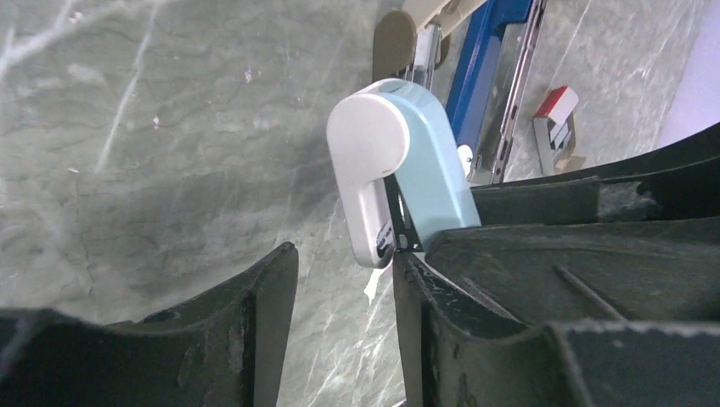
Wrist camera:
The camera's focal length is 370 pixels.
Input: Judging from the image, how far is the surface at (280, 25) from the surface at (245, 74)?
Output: 2.4 centimetres
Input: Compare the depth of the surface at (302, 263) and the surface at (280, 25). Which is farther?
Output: the surface at (302, 263)
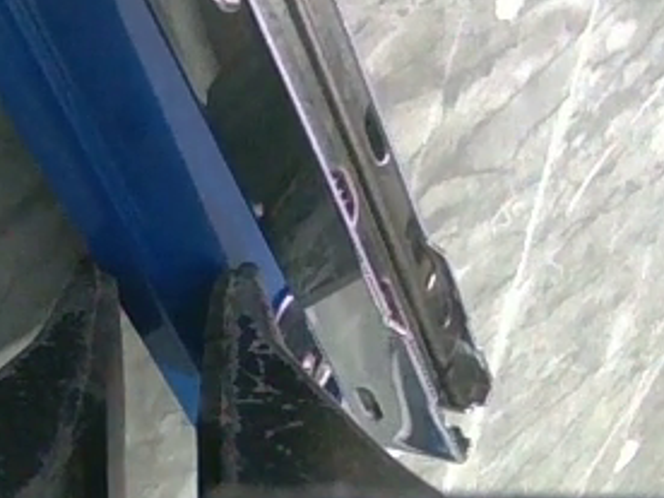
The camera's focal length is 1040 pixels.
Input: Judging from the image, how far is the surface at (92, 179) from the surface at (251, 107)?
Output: 2.2 centimetres
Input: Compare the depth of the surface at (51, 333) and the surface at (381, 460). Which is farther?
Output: the surface at (51, 333)
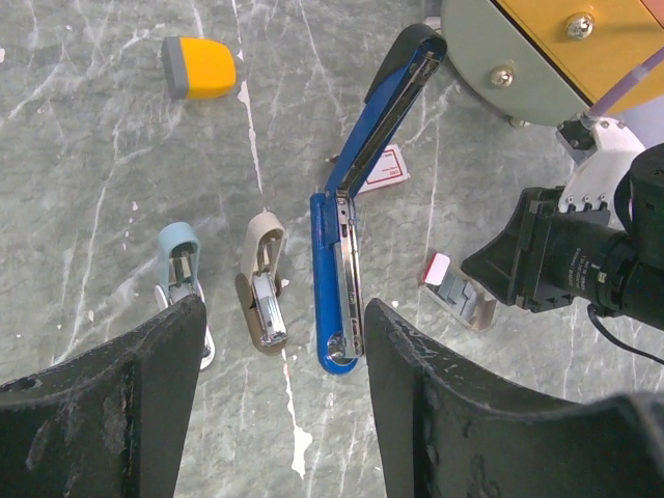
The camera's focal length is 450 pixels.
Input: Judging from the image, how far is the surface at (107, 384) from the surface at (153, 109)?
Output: 30.9 centimetres
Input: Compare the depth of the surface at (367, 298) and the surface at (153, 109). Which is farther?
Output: the surface at (367, 298)
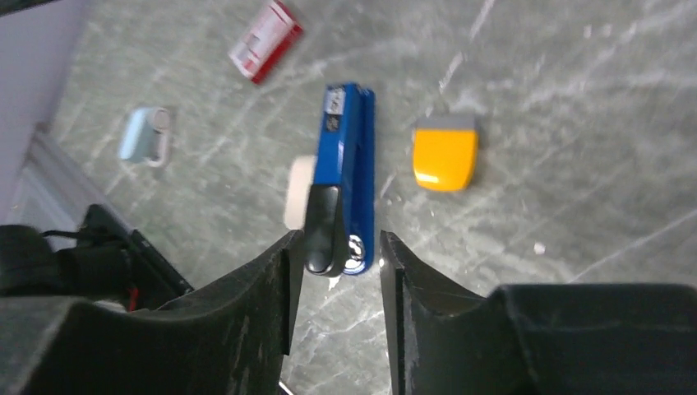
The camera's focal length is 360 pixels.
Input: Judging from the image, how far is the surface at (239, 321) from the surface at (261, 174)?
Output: 28.7 centimetres
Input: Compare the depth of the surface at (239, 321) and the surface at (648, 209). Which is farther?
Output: the surface at (648, 209)
